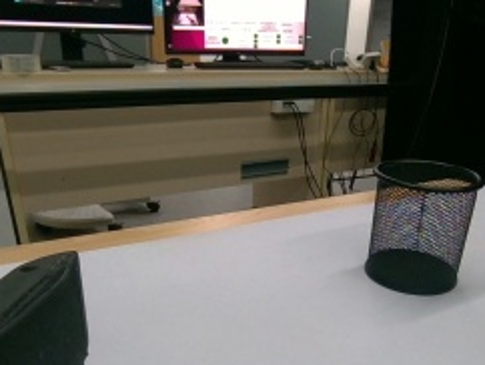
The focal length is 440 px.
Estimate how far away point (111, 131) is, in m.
1.411
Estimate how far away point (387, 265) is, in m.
0.378
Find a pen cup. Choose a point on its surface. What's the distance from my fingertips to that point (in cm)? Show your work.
Where the fingertips would meet: pixel (283, 265), depth ≈ 11.2 cm
Pen cup: pixel (427, 193), depth ≈ 33.5 cm
Forward = object depth - fingertip depth = 33.5 - 11.2 = 22.3 cm
Right of the fingertips ≈ 13.3 cm
Down from the fingertips ≈ -4.2 cm
Distance = sqrt(forward^2 + right^2 + down^2) = sqrt(22.3^2 + 13.3^2 + (-4.2)^2) = 26.3 cm
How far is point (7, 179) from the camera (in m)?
1.309
